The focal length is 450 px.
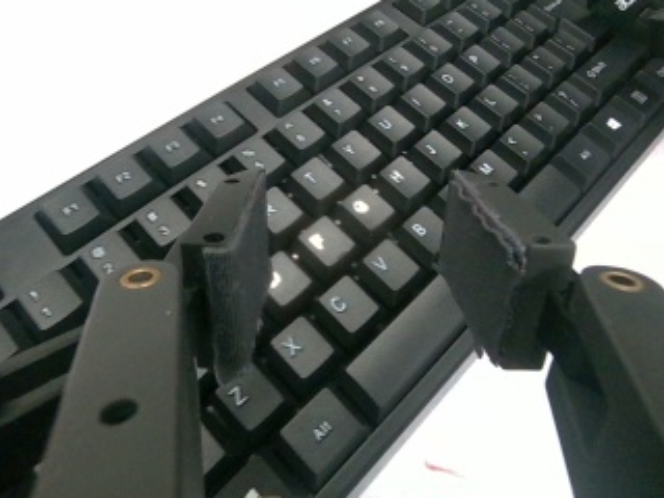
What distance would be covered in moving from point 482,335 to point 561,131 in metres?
0.123

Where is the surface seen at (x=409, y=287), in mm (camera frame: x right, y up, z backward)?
(24, -12, -140)

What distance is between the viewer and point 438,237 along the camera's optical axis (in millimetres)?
147

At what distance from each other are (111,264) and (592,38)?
223 mm

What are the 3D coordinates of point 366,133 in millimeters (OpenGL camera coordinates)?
(13, 44, -170)

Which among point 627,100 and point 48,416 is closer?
point 48,416

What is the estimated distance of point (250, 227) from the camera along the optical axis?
0.297ft

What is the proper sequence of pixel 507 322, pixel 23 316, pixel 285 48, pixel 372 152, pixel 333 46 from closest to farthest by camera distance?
pixel 507 322 < pixel 23 316 < pixel 372 152 < pixel 333 46 < pixel 285 48

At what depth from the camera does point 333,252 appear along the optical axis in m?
0.141

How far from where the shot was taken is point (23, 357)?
2.74 inches

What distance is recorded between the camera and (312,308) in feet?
0.442

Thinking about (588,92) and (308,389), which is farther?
(588,92)

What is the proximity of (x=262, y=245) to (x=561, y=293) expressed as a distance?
61 mm

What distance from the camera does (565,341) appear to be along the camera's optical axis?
76 mm

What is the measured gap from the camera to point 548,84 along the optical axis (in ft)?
0.634

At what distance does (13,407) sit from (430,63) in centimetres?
18.5

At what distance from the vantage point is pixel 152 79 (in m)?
0.190

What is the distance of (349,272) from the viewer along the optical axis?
5.61 inches

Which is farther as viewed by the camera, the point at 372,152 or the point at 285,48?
the point at 285,48

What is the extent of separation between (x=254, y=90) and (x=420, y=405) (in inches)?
5.02

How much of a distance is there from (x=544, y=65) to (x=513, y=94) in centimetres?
2.3

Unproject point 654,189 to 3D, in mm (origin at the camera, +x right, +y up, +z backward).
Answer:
(136, 25, -190)

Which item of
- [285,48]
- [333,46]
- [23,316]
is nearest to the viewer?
[23,316]
